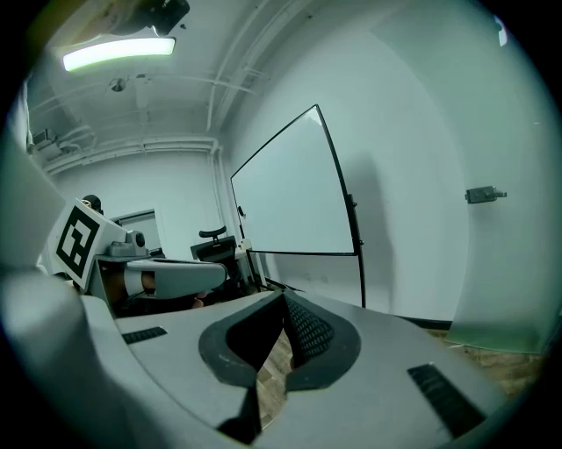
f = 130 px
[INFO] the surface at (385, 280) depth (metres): 0.83
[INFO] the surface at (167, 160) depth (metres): 1.91
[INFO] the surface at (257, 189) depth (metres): 1.14
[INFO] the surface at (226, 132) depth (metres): 2.49
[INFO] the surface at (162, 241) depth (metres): 1.78
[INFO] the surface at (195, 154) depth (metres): 2.24
